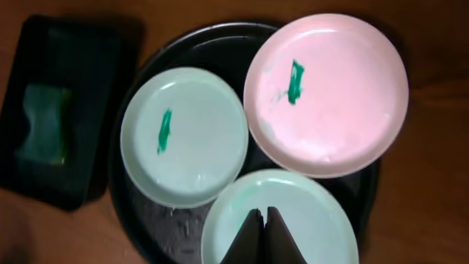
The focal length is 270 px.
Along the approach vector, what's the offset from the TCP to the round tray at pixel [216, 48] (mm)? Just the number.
311
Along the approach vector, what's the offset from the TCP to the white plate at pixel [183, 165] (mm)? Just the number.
244
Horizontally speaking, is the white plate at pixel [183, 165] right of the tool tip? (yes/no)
No.
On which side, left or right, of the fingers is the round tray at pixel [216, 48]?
left
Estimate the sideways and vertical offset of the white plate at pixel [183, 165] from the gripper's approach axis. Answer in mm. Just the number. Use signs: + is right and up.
[-104, -126]
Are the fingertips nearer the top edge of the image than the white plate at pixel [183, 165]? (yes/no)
No.
